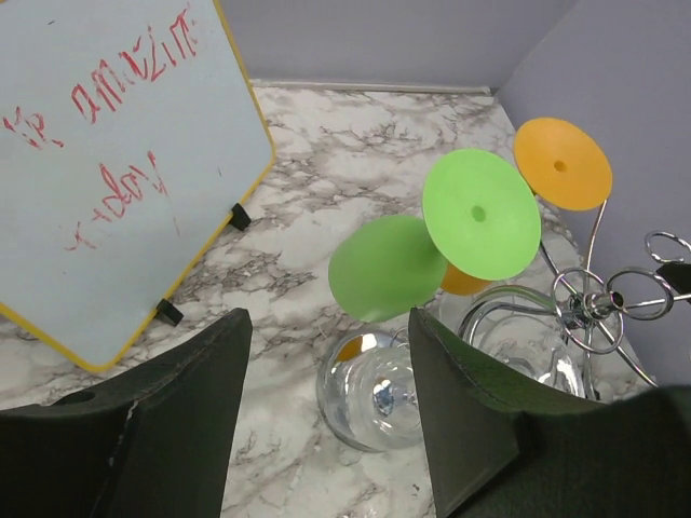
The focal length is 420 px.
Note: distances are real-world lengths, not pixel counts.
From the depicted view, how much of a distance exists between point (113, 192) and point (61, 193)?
46mm

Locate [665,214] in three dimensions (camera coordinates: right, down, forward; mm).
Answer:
(542, -86, 716)

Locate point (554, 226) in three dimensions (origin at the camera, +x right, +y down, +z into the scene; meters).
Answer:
(0.397, -0.074, 0.815)

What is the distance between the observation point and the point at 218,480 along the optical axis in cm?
11.3

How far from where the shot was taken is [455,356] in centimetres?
9.8

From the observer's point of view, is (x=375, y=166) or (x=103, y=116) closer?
(x=103, y=116)

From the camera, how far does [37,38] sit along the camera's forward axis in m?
0.302

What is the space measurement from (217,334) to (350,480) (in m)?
0.425

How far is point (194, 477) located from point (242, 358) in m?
0.047

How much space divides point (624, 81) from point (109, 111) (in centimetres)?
80.7

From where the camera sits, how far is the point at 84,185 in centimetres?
35.3

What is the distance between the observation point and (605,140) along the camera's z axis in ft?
2.558

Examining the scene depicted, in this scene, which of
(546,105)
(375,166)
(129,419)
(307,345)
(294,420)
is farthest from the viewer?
(546,105)

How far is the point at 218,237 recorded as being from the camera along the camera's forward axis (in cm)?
53.1

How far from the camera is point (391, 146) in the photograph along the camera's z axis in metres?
0.724

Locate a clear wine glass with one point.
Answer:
[374, 399]

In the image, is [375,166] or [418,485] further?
[375,166]

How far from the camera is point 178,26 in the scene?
403 mm
